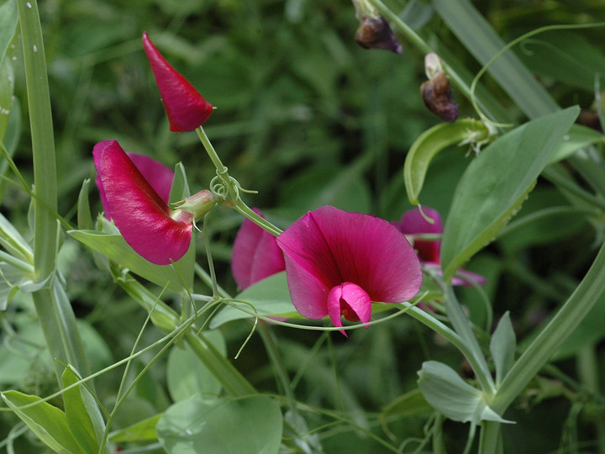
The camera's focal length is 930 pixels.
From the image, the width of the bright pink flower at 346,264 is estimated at 29 mm.
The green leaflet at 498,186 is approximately 16 mm in width.
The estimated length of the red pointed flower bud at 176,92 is 22 mm.
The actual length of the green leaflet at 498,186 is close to 51 mm.
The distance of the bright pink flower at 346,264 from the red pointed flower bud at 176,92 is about 51 mm.
